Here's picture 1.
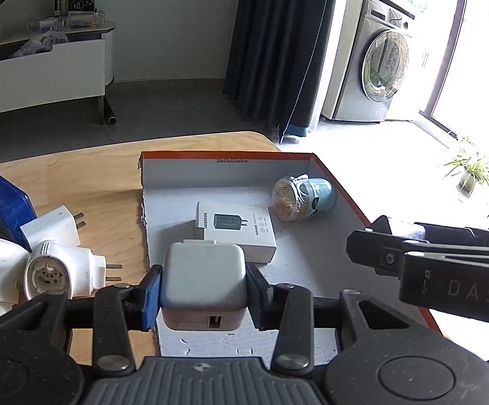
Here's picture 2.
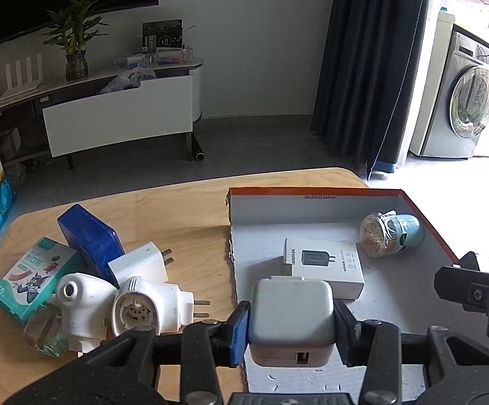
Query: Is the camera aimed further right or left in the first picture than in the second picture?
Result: Right.
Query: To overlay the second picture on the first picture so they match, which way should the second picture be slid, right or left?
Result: Left.
